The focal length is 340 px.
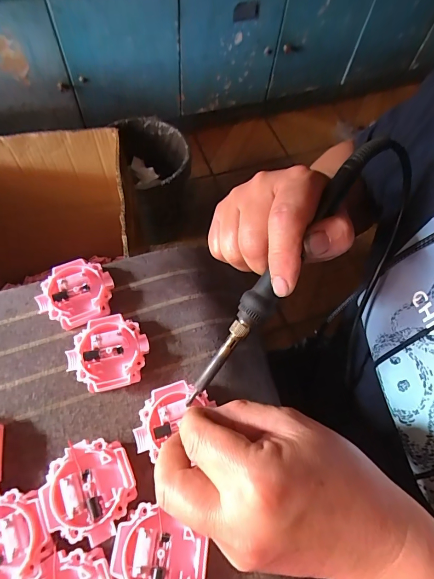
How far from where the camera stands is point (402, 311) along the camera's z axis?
25.9cm

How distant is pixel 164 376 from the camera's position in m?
0.250

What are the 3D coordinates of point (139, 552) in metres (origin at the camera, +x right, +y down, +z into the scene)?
(-0.043, 0.147, 0.192)

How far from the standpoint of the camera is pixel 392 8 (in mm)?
1279

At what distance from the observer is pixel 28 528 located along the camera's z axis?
196 mm

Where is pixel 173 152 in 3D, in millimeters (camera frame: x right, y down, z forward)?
(-133, -418, 1049)

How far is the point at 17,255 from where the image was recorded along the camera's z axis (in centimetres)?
81.7

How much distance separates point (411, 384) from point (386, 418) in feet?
0.169

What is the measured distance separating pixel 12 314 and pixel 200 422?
0.583 ft

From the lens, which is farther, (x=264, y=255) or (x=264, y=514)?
(x=264, y=255)

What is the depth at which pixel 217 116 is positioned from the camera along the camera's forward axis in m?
1.277

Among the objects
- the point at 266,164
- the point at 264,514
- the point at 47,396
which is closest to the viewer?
the point at 264,514

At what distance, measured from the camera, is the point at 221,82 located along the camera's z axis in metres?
1.197

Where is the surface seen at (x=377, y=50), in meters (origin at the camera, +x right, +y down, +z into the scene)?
(0.643, -0.956, 1.374)

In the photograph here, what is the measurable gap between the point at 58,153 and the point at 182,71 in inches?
27.40

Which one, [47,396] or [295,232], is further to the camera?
[47,396]

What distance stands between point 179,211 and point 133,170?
17.0 cm

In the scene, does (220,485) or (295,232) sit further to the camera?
(295,232)

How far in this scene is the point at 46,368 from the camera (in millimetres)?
248

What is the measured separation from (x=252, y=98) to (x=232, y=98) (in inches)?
3.28

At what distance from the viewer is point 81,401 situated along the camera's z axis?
240mm

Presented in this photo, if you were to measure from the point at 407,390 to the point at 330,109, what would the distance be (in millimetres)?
1500

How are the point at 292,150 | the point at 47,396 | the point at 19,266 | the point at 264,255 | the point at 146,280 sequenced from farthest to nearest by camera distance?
1. the point at 292,150
2. the point at 19,266
3. the point at 146,280
4. the point at 47,396
5. the point at 264,255
